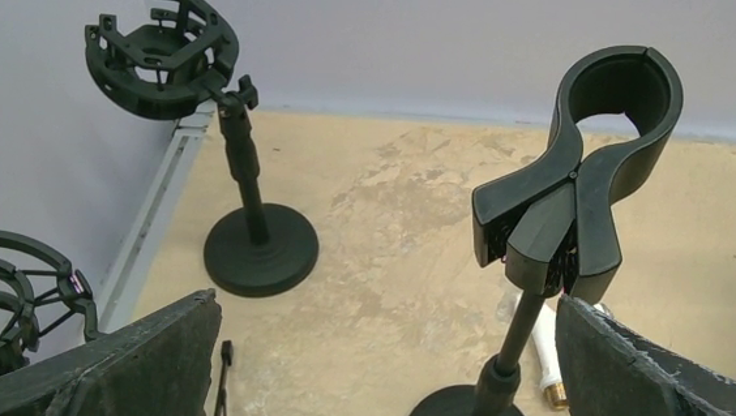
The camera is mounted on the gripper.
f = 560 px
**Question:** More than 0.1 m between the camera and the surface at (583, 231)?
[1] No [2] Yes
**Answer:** 2

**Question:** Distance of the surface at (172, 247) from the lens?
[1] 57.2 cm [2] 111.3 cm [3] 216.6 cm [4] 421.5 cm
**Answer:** 1

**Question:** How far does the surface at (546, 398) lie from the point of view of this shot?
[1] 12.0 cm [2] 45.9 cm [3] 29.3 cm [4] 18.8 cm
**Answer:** 2

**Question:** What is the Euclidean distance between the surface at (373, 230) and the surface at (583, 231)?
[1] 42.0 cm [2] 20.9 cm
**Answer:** 1

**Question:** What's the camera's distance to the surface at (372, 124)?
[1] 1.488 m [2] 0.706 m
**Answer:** 2

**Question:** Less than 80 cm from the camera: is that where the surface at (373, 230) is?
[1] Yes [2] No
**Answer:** 1

